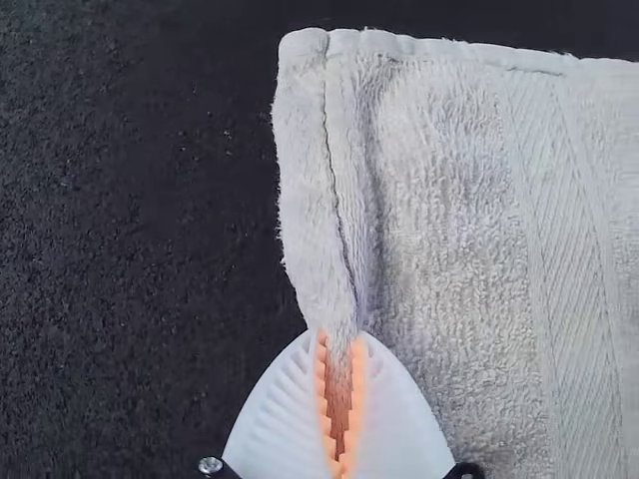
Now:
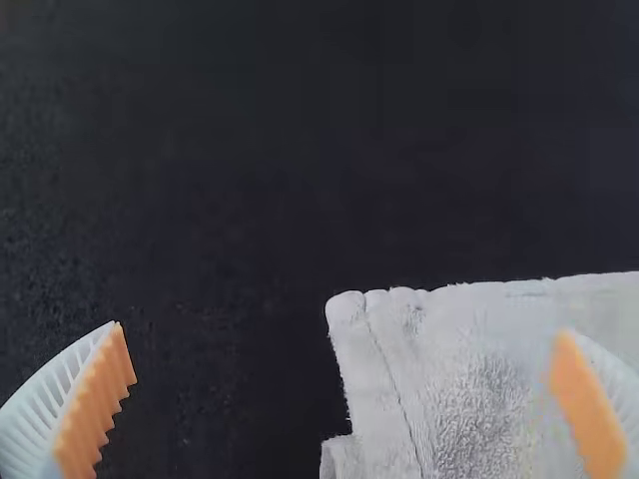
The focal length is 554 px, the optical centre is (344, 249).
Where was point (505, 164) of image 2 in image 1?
out of view
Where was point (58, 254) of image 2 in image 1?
out of view
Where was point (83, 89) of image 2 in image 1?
out of view
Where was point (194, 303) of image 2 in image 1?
out of view
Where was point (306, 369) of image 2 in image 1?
out of view
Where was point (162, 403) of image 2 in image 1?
out of view
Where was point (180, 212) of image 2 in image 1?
out of view
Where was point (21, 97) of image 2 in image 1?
out of view
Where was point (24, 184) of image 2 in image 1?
out of view
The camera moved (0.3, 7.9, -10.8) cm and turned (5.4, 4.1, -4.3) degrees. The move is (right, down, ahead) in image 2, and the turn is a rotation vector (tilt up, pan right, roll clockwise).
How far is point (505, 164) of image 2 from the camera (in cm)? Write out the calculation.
Match in image 1: out of view, so can't triangulate
Depth ≈ 23.4 cm
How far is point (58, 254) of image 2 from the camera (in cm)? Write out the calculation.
Match in image 1: out of view, so can't triangulate
Depth ≈ 18.0 cm
